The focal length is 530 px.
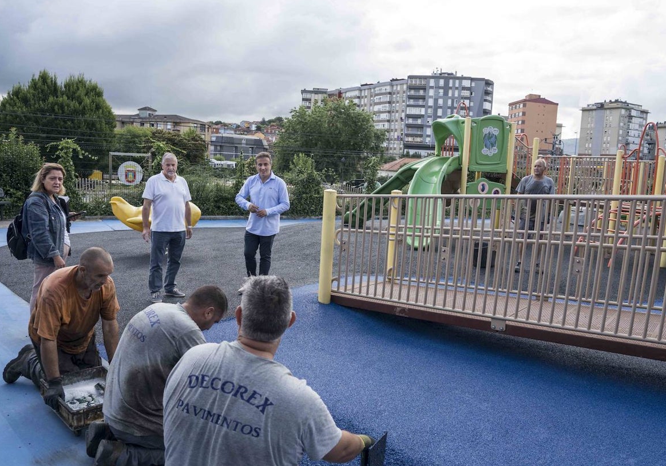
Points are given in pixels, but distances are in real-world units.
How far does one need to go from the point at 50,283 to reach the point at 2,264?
6.03 meters

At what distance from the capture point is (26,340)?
510cm

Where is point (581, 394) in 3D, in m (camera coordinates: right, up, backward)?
(1.91, -1.24, -4.04)

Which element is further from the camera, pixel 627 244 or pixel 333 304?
pixel 333 304

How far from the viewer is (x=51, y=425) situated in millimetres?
3538

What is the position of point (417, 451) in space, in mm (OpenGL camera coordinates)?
(518, -1340, -3217)

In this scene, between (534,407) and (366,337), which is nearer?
(534,407)

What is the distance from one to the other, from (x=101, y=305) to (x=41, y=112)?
49.8 meters

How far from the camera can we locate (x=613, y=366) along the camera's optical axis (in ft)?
15.1

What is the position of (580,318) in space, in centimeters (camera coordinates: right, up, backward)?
(218, -76, -463)

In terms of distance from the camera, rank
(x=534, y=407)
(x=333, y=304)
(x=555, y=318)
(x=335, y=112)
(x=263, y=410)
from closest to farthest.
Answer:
(x=263, y=410)
(x=534, y=407)
(x=555, y=318)
(x=333, y=304)
(x=335, y=112)

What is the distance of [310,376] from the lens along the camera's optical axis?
4.31m

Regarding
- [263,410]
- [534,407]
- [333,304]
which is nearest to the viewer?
[263,410]

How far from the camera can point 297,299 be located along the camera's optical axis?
21.4 ft

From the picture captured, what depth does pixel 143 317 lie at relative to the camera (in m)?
2.74

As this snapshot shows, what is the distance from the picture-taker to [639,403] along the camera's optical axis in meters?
3.88

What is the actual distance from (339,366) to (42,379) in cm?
226

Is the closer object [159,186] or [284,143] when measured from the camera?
[159,186]

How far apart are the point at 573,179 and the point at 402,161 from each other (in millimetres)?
62521

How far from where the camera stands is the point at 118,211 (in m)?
10.6

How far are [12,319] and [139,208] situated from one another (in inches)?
224

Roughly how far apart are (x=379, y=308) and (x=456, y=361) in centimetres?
121

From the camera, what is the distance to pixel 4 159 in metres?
15.2
